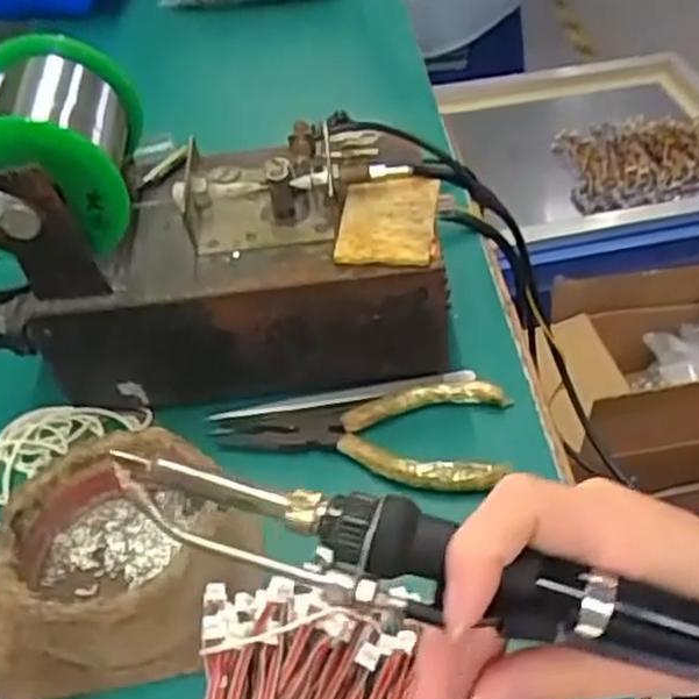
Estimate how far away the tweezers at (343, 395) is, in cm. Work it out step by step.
Opposite edges: (206, 419), (477, 374)
Physical span across the view ~ 13.0 cm
Span in pixels = sqrt((477 - 206)**2 + (419 - 374)**2) = 275 px
Focal length ~ 840 px
Depth = focal length * physical span / span in pixels = 840 * 13.0 / 275 = 39.7 cm
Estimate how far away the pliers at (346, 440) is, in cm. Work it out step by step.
Opposite edges: (214, 436), (511, 403)
Physical span across the view ~ 13.7 cm
Span in pixels = sqrt((511 - 214)**2 + (436 - 403)**2) = 299 px
Depth = focal length * physical span / span in pixels = 840 * 13.7 / 299 = 38.5 cm
